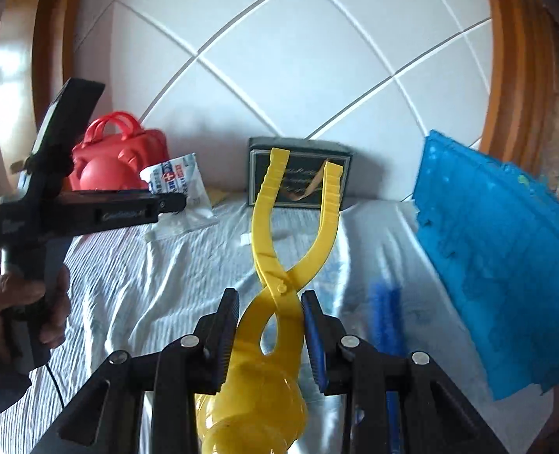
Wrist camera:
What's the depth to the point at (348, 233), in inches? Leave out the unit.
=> 24
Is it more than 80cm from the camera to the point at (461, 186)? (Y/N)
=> N
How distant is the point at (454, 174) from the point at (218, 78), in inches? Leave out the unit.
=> 26
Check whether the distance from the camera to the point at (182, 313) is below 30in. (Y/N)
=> Y
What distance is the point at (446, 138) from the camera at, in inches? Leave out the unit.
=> 16
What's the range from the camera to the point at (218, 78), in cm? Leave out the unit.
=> 58
